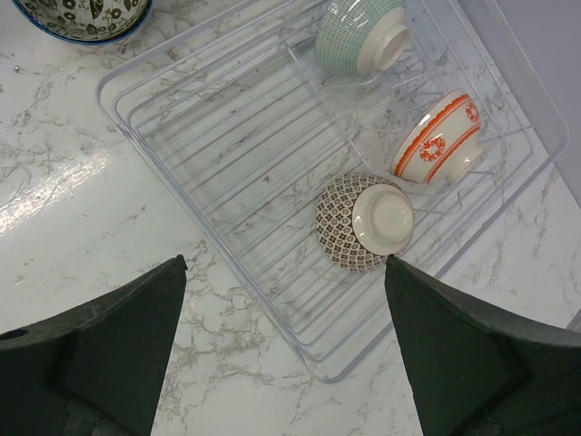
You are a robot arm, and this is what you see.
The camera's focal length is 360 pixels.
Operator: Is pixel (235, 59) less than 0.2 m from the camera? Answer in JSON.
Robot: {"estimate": false}
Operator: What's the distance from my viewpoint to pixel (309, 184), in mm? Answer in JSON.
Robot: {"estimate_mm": 424}
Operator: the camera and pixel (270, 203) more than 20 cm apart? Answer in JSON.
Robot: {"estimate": true}
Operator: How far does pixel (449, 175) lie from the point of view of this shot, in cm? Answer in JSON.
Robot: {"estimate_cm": 36.7}
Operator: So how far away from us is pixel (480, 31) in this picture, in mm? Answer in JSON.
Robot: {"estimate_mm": 521}
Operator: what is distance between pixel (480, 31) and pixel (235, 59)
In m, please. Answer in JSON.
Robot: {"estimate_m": 0.377}
